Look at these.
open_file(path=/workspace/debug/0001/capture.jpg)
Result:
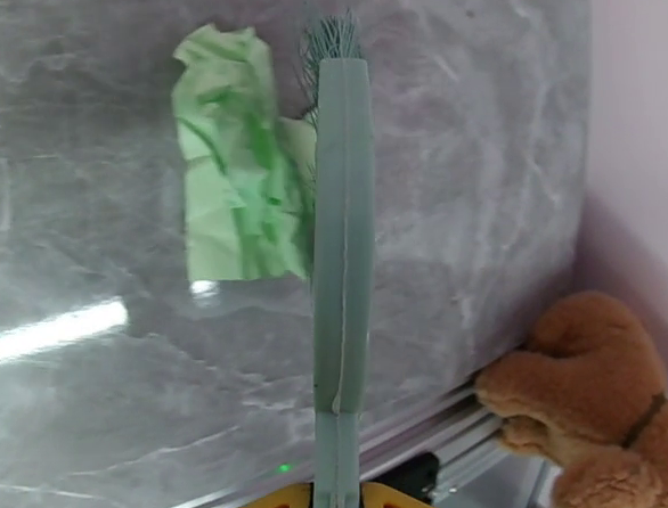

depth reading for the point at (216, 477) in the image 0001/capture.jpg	9 inches
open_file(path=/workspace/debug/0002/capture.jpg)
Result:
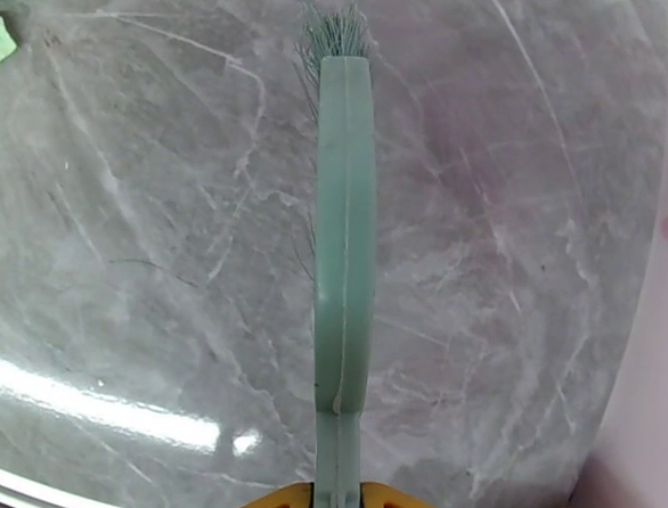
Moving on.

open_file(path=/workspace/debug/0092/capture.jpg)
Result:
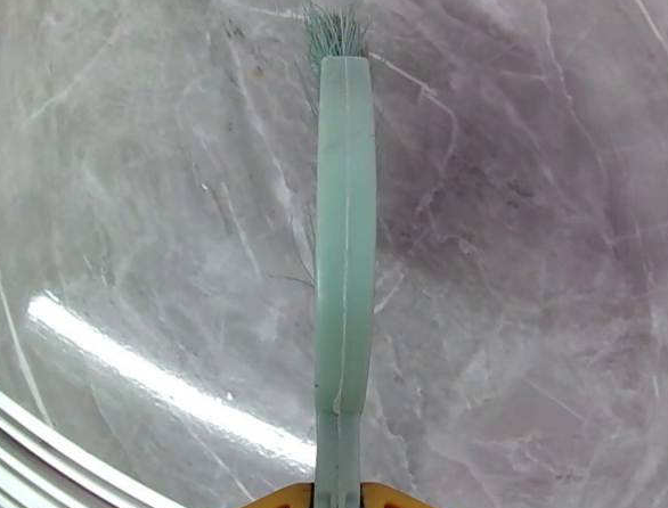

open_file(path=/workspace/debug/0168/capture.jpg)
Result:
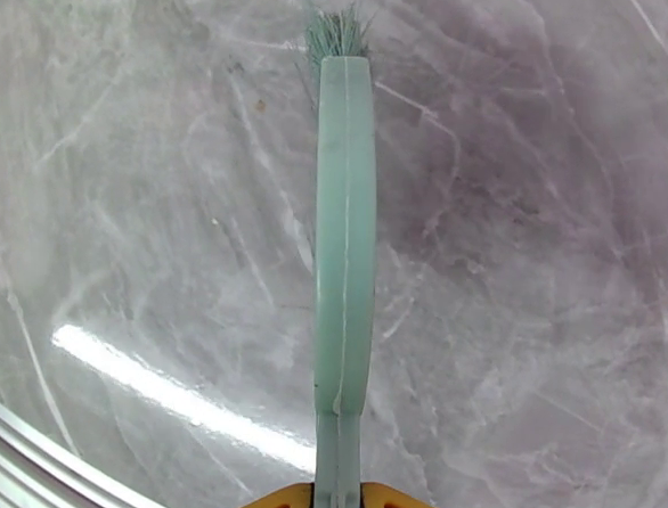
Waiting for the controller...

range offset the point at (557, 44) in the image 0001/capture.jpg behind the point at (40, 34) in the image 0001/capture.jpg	5 inches
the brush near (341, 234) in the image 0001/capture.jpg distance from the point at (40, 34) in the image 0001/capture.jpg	5 inches
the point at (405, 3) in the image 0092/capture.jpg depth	10 inches
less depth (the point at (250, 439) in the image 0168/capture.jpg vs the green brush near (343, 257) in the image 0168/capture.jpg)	the green brush near (343, 257) in the image 0168/capture.jpg
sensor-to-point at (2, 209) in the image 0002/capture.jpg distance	9 inches
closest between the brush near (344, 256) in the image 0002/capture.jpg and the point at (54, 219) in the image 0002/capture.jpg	the brush near (344, 256) in the image 0002/capture.jpg
